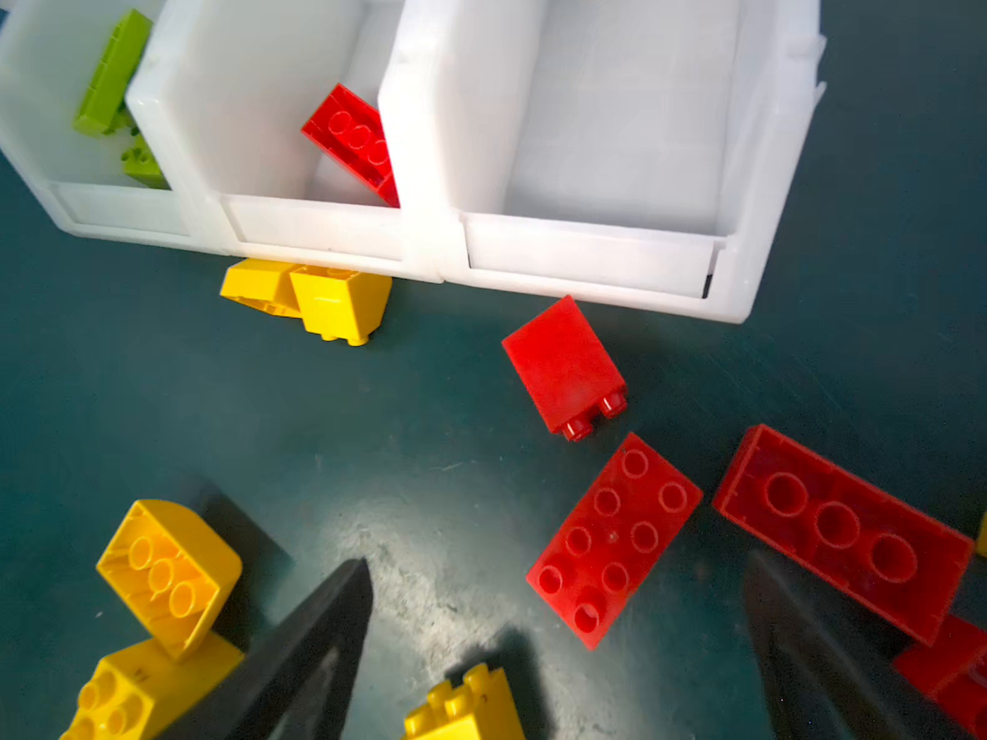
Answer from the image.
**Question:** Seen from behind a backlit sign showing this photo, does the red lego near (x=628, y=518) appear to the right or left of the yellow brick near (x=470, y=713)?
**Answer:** Left.

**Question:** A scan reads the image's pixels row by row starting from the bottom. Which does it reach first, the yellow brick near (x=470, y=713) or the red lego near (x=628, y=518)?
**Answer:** The yellow brick.

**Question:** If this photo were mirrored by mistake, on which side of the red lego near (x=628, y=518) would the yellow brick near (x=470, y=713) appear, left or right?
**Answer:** Right.

